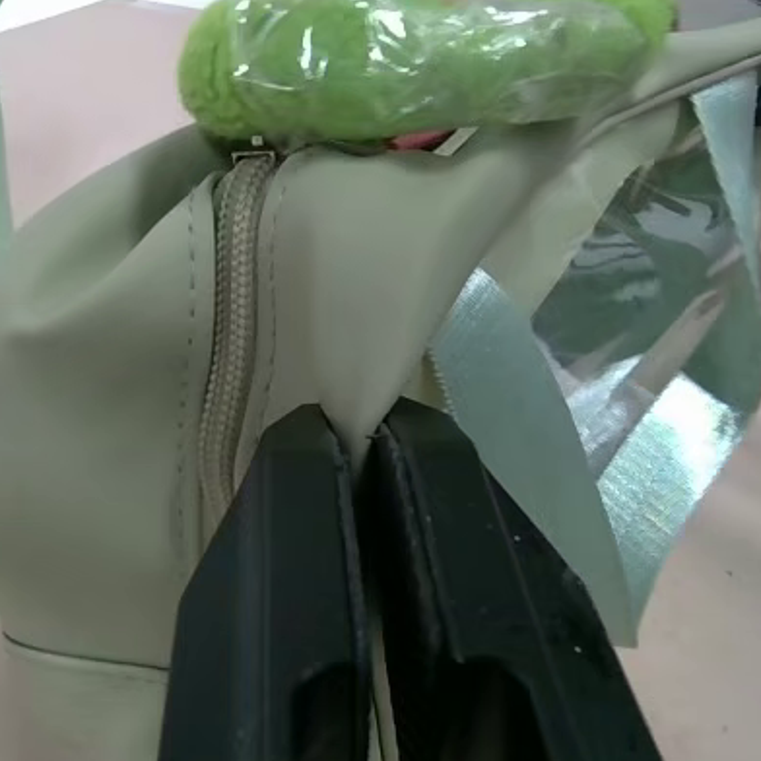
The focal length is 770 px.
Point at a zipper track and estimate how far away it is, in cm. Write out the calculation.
Location: (245, 187)
Edge pixels: (208, 529), (249, 154)
Apparent size = √((249 − 208)² + (529 − 154)²) = 377 px
Real size ≈ 5.9 cm
Distance = focal length × real size ÷ apparent size = 770 × 5.9 ÷ 377 = 12.1 cm
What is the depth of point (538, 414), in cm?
12.2
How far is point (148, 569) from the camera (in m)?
0.127
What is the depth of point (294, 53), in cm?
11.0
